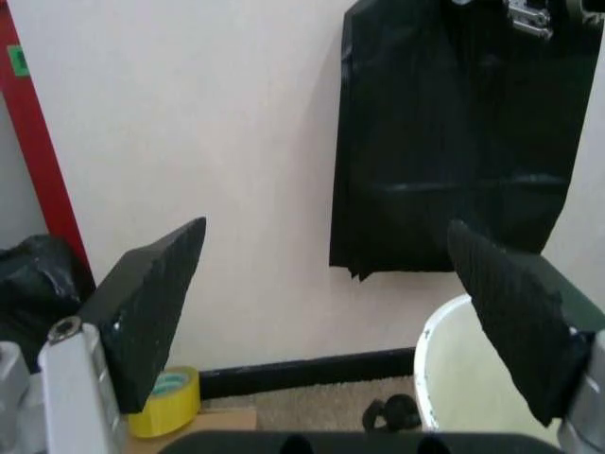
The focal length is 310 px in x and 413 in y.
Please tell me the depth of pixel (400,163) as seen from the camera. 0.428 m, roughly.
Can you tell me whether pixel (583,203) or pixel (357,243) is closer to the camera? Closer: pixel (357,243)
Which of pixel (329,149) and pixel (380,94) is the camera farther from? Pixel (329,149) sits farther back.
If I'm looking through this camera, how far away is pixel (181,52)? Pixel (181,52) sits about 0.436 m away.
Report the depth value at pixel (249,93). About 0.458 m.
dist pixel (249,93) to pixel (400,163)? Looks like 0.236 m.
I'm wondering how far pixel (583,203) is from pixel (357,243). They're about 0.430 m apart.
